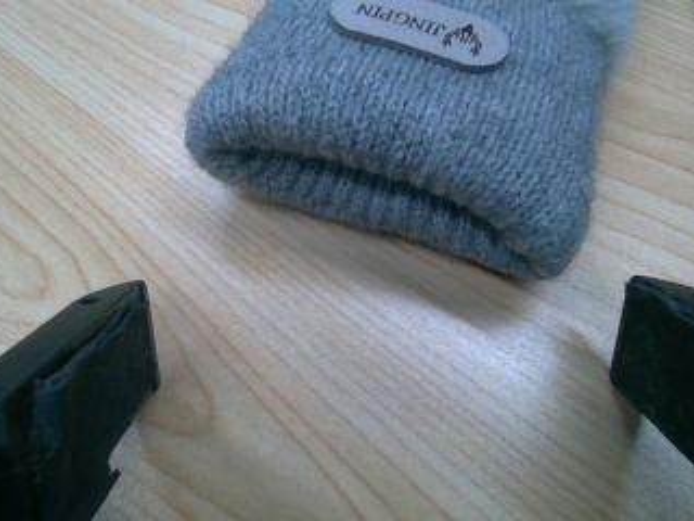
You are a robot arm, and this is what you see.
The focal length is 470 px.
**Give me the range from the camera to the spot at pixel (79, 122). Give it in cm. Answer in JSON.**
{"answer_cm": 12.6}

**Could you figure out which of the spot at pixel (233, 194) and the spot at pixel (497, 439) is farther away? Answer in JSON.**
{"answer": "spot at pixel (233, 194)"}

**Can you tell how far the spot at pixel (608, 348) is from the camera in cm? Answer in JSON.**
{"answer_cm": 10.1}

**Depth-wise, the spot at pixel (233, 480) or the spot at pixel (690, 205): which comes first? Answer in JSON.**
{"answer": "spot at pixel (233, 480)"}

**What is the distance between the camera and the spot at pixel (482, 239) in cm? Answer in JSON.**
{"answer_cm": 10.0}

